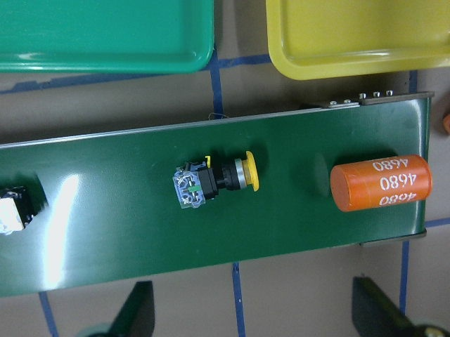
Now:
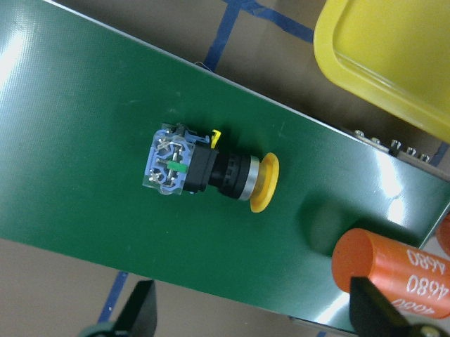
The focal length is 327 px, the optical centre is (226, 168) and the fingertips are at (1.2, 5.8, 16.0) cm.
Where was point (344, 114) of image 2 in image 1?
[324, 91]
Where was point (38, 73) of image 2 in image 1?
[97, 177]
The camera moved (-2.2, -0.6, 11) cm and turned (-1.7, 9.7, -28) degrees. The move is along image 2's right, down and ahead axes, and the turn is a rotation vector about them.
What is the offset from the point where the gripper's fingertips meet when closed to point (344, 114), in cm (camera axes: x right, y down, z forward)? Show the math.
In image 1: (324, 91)
Lens distortion: small
Without the rotation = (324, 91) rotated by (1.7, -9.7, 28) degrees = (294, 125)
Parallax in x = 294 - 344 = -50 px
Pixels from centre = 294 - 226 = 68 px
Depth = (focal length * move right - pixels from centre * move ahead) / parallax = (327 * (-2.2) - 68 * 11) / (-50) = (-719.4 - 748) / (-50) = -1467.4 / (-50) = 29.3 cm
Right of the camera = (x - centre x) * depth / focal length = (344 - 226) * 29.3 / 327 = 10.6 cm
Down from the camera = (y - centre y) * depth / focal length = (114 - 168) * 29.3 / 327 = -4.8 cm
From the fingertips = (right, down, depth) - fingertips = (10.6, -4.8, 29.3) - (1.2, 5.8, 16.0) = (9.4, -10.6, 13.3) cm
Would closing now pinch that exact spot? no
